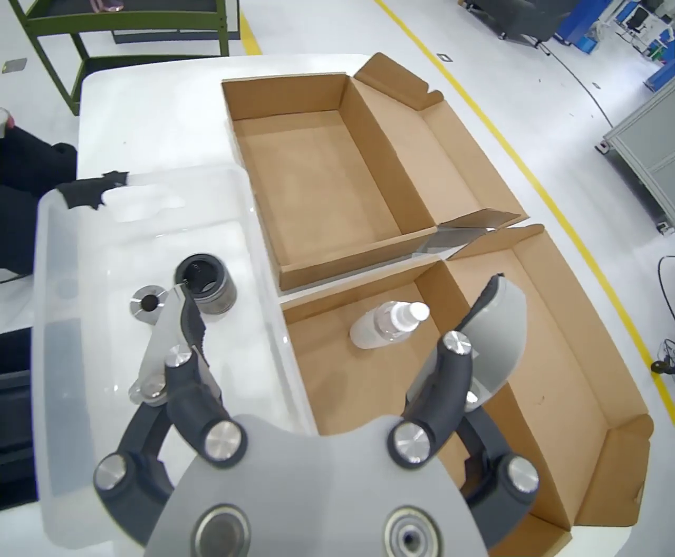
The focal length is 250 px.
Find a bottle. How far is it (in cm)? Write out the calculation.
Location: (388, 324)
Edge pixels: (382, 303), (396, 343)
Span in pixels = √((396 - 382)² + (343 - 303)²) = 42 px
Physical span ≈ 4.0 cm
Distance = focal length · physical span / span in pixels = 250 · 4.0 / 42 = 23.8 cm
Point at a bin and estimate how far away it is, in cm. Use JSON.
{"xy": [68, 316], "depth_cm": 23.4}
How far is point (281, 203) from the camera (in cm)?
37.1
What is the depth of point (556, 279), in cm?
38.1
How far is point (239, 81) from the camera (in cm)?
36.5
